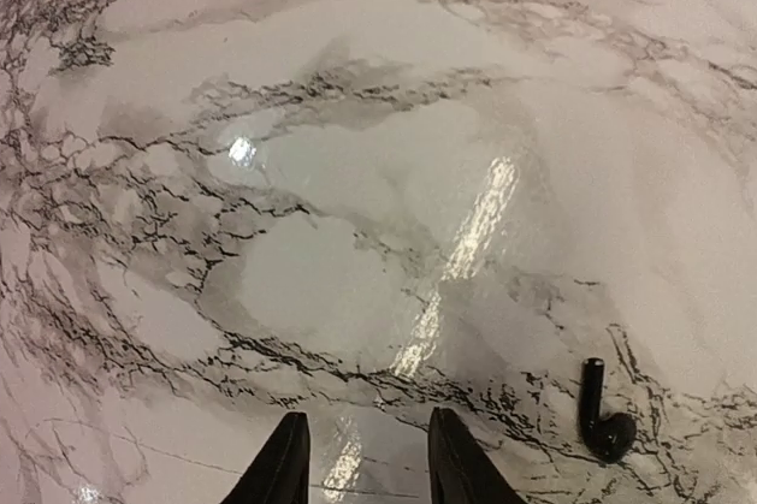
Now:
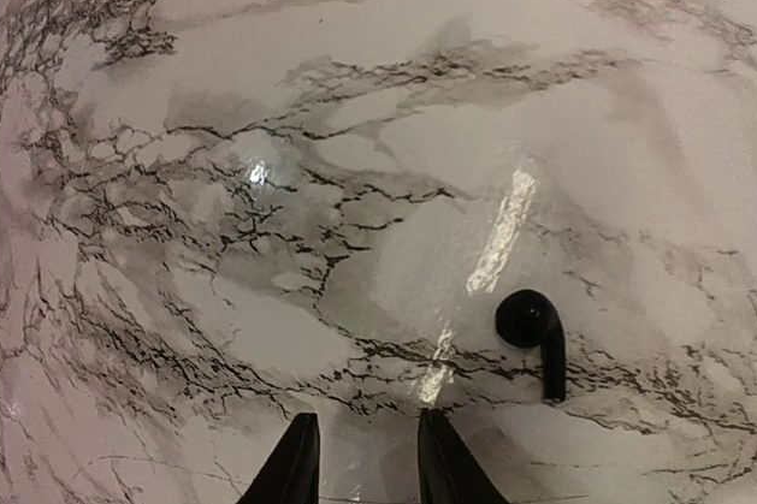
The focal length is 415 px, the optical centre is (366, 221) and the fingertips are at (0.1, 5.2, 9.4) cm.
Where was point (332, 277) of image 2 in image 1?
[209, 278]
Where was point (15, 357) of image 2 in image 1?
out of view
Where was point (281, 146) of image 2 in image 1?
[180, 159]
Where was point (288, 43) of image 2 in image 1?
[197, 61]
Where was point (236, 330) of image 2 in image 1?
[140, 316]
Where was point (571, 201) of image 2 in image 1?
[416, 222]
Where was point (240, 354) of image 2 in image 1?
[142, 337]
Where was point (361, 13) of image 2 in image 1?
[260, 33]
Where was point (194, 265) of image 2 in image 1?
[112, 259]
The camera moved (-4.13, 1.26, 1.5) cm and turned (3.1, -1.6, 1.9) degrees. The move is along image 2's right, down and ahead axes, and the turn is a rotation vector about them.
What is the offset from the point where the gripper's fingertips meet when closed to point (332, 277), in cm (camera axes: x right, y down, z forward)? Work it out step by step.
In image 1: (209, 278)
Lens distortion: too large to triangulate
Depth by eye: about 12.7 cm
Right of the camera = (x - centre x) * depth / focal length = (332 - 366) * 12.7 / 415 = -1.0 cm
Down from the camera = (y - centre y) * depth / focal length = (277 - 221) * 12.7 / 415 = 1.7 cm
Offset = (right, down, depth) - fingertips = (-1.0, 1.7, 12.7) - (0.1, 5.2, 9.4) = (-1.1, -3.5, 3.3) cm
Would closing now pinch that exact spot? no
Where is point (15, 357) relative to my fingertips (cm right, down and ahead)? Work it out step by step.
In image 1: out of view, so can't triangulate
Depth by eye: about 16.5 cm
Right of the camera: about -19.6 cm
Down from the camera: about 7.6 cm
Offset = (right, down, depth) - fingertips = (-19.6, 7.6, 16.5) - (0.1, 5.2, 9.4) = (-19.7, 2.4, 7.1) cm
Would closing now pinch that exact spot? no
